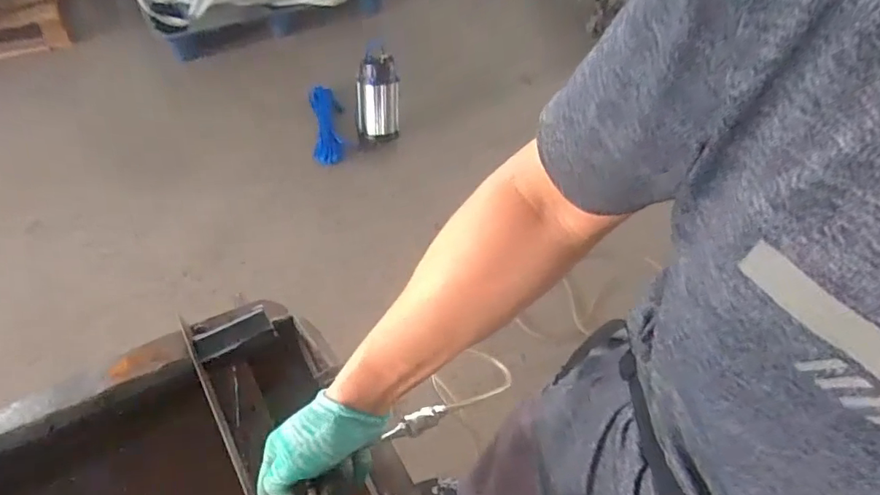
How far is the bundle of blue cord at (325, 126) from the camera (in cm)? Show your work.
Opposite edges: (323, 85), (330, 166)
Actual span ≈ 29.3 cm
Span in the image = √((330 - 323)² + (166 - 85)²) = 81 px
Focal length ≈ 520 px
Distance = focal length · actual span / span in the image = 520 · 29.3 / 81 = 188.1 cm
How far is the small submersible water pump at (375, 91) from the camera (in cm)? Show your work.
Opposite edges: (378, 50), (376, 144)
Actual span ≈ 32.3 cm
Span in the image = √((378 - 376)² + (144 - 50)²) = 94 px
Distance = focal length · actual span / span in the image = 520 · 32.3 / 94 = 178.7 cm
